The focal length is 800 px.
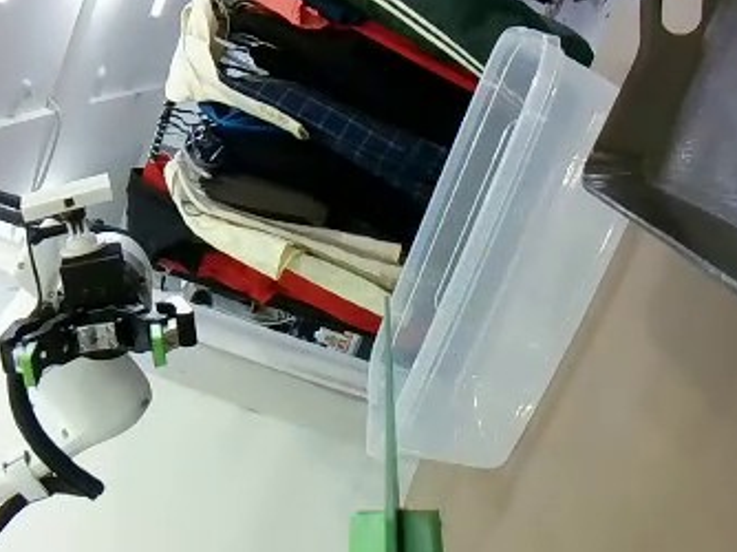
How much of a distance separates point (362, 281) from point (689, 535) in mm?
1568

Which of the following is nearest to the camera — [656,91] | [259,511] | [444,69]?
[656,91]

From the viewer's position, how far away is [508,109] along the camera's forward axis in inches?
25.17

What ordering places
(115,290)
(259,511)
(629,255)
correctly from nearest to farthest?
(629,255) < (115,290) < (259,511)

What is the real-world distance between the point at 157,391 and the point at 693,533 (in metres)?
1.623

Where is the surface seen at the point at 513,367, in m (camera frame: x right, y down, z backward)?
(0.101, 0.063, -0.547)

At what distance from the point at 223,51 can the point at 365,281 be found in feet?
2.057

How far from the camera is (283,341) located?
2250 millimetres

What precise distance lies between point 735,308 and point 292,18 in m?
1.423

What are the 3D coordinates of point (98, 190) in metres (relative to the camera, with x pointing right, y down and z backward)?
(-0.219, -0.071, -0.619)

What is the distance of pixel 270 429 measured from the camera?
1827 millimetres

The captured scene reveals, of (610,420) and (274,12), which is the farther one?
(274,12)

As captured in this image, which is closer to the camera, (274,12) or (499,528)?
(499,528)

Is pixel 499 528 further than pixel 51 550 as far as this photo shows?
No

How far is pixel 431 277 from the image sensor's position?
0.689 meters

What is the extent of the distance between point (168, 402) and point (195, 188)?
0.508 metres

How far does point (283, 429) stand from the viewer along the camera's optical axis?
182.6cm

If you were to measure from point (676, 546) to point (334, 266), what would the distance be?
1.567 meters

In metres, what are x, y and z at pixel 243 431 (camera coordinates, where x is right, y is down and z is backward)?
(-0.295, 0.363, -1.831)

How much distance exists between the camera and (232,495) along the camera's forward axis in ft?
6.139

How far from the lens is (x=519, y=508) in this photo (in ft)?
1.749

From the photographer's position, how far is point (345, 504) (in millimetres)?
1872

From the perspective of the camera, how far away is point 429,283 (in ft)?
2.266
